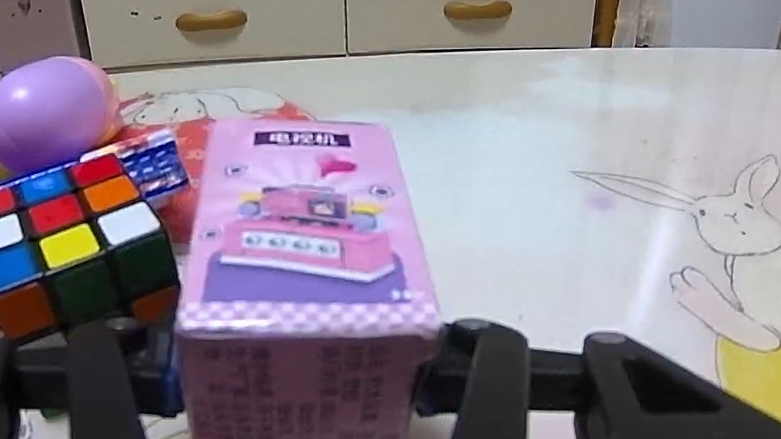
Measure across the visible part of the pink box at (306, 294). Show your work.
Real size: about 3.4 cm
Edge pixels: (181, 289), (435, 300)
Size in pixels = sqrt((435 - 181)^2 + (300 - 289)^2) = 254 px
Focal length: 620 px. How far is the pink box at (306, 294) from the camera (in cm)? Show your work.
Distance = focal length * real size / size in pixels = 620 * 3.4 / 254 = 8.3 cm
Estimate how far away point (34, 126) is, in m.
0.176
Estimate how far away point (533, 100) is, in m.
0.280
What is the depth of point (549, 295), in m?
0.174
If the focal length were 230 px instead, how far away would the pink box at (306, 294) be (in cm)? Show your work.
Distance = focal length * real size / size in pixels = 230 * 3.4 / 254 = 3.1 cm
